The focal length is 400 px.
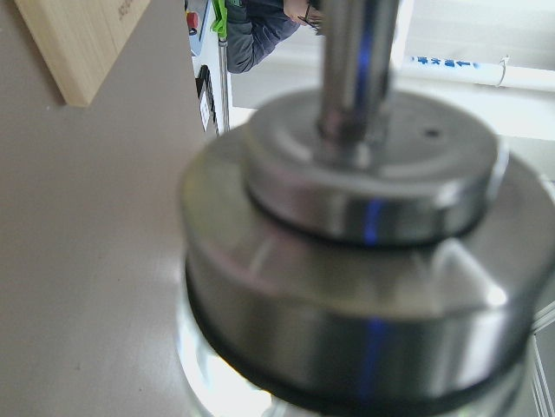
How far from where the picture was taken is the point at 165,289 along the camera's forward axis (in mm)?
596

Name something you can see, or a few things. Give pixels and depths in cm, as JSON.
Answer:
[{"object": "metal cap", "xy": [373, 261], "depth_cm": 11.9}]

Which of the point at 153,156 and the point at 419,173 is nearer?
the point at 419,173

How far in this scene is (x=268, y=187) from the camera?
0.127 metres

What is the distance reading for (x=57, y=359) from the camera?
32.5cm

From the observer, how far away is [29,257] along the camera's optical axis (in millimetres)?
276

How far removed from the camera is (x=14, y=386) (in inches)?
10.79

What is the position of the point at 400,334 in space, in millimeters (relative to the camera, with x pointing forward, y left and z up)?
(109, -33, -34)

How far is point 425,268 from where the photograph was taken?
116 mm

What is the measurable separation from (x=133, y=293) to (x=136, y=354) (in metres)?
0.091

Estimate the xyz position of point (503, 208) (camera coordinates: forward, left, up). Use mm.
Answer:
(132, -74, 0)

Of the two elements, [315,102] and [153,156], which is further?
[153,156]

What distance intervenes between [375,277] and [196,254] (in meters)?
0.057

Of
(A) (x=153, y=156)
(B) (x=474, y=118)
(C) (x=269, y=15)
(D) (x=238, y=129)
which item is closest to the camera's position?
(B) (x=474, y=118)

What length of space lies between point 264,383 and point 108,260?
0.310m

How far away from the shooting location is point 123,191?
1.357 ft

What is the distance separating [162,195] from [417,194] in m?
0.461

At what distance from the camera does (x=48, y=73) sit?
27.3 centimetres
